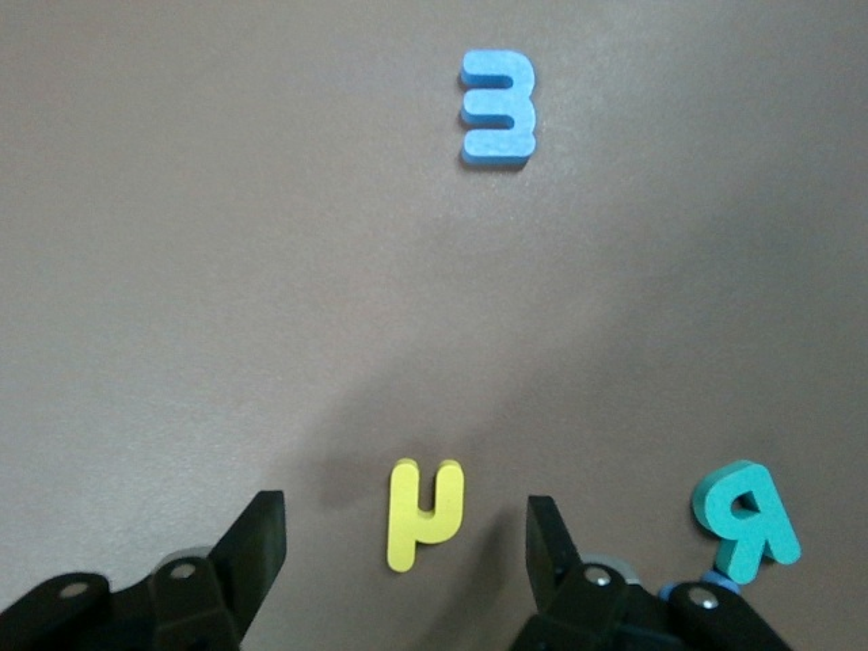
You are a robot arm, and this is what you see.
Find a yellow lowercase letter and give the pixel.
<422, 513>
